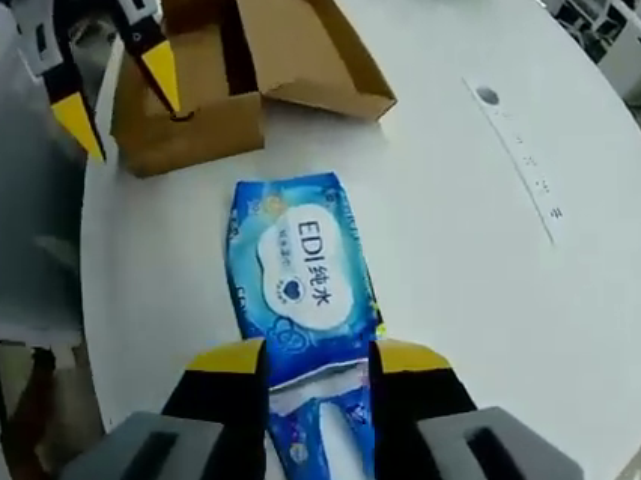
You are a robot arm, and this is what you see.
### For the log: distance between the cardboard shoe box at 256,33 and the wipes pack at 303,297?
Options: 6cm | 14cm | 3cm | 29cm
29cm

### I'd like to know the width of the wipes pack at 303,297.
Options: 12cm | 25cm
12cm

### Estimate the camera's range to the wipes pack at 303,297.
Options: 45cm | 25cm
25cm

